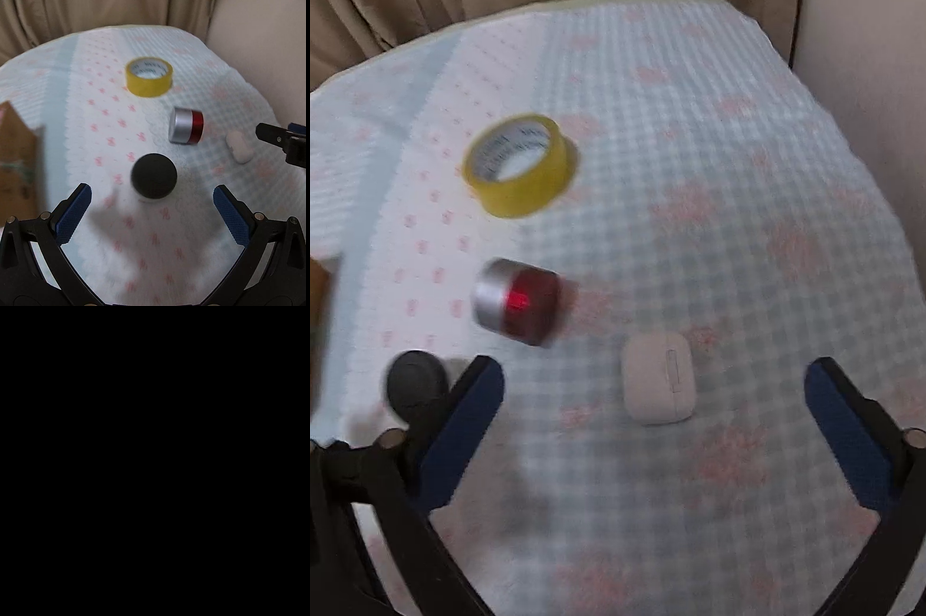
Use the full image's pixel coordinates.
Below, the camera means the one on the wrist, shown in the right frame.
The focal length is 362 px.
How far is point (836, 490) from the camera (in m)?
0.172
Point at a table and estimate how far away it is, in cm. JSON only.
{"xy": [710, 210], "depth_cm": 28.4}
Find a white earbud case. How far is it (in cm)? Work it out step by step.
Location: (658, 378)
Edges: (622, 380), (694, 374)
Size in the image = √((694 − 622)² + (380 − 374)²) = 72 px
Real size ≈ 4.5 cm
Depth = focal length × real size / size in the image = 362 × 4.5 / 72 = 22.6 cm
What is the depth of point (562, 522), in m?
0.170
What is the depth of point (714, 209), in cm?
28.4
